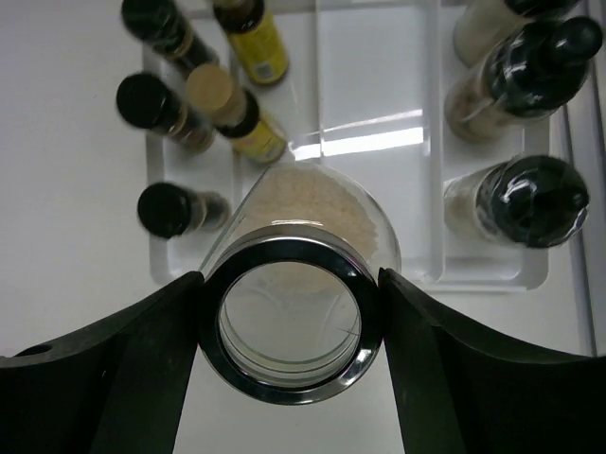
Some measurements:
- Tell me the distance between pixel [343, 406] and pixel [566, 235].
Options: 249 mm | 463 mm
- 249 mm
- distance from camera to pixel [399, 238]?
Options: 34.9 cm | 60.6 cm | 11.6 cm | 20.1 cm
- 34.9 cm
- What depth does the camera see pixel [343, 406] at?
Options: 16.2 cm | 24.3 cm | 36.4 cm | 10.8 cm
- 36.4 cm
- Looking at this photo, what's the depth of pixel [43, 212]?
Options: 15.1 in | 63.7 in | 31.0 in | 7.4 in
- 15.1 in
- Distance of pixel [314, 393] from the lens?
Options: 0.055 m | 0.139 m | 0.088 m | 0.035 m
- 0.139 m
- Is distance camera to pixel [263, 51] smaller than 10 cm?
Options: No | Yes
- No
